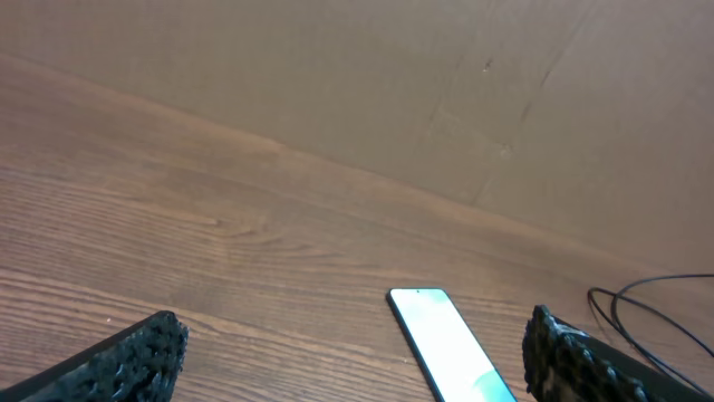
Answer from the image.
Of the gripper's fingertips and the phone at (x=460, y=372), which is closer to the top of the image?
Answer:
the gripper's fingertips
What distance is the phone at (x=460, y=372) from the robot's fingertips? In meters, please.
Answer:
0.267
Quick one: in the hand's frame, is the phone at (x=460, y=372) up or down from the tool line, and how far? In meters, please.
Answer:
down by 0.203
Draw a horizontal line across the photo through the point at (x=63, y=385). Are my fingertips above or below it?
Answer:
above
